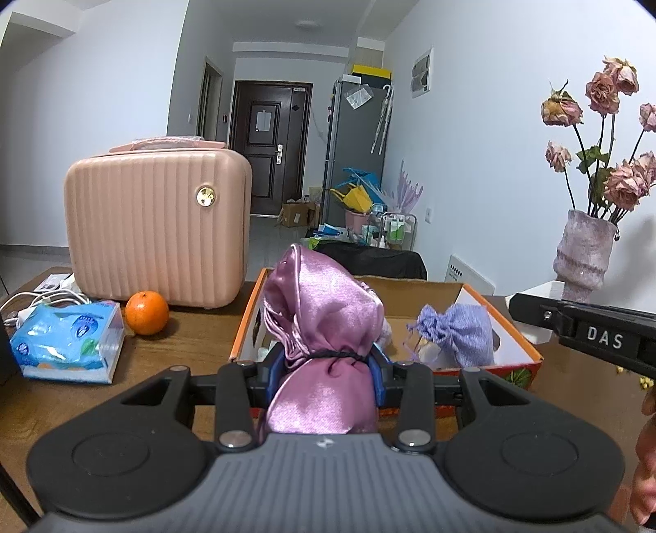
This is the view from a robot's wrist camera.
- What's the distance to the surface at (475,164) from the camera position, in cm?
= 128.3
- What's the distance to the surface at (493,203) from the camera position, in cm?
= 116.1
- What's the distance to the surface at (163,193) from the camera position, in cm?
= 35.8
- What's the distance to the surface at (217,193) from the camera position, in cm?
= 37.0
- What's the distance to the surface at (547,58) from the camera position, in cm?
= 67.5
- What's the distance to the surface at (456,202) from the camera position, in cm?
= 148.1
